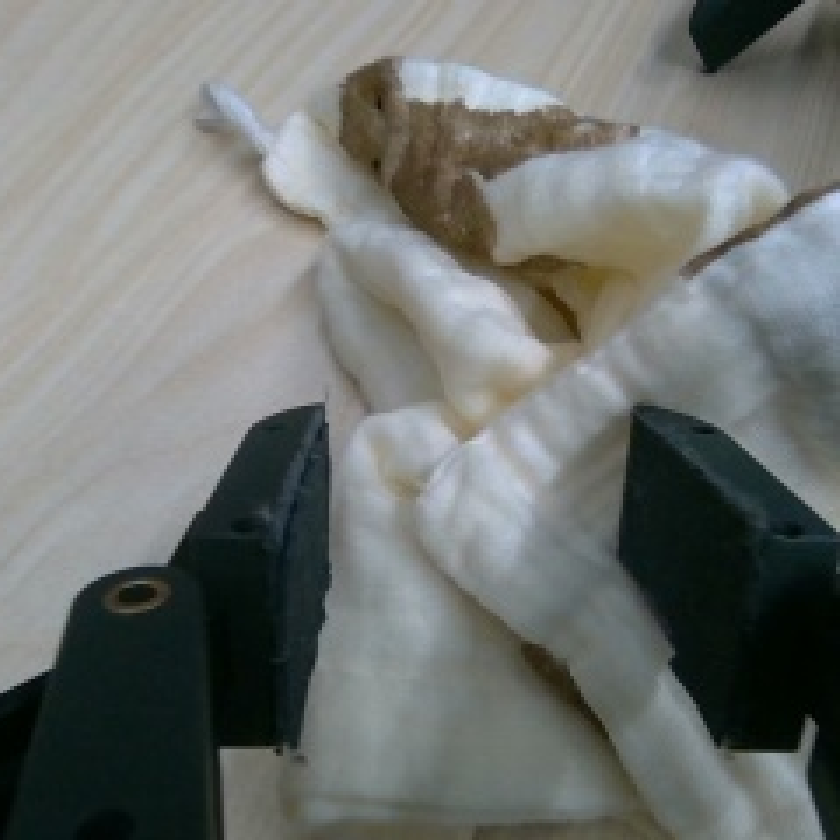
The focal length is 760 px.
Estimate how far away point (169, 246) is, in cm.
16.9
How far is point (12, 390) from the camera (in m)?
0.147
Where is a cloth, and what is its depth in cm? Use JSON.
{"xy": [477, 708], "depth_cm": 10.3}
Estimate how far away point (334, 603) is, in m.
0.112
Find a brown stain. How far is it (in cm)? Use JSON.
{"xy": [432, 148], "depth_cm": 15.7}
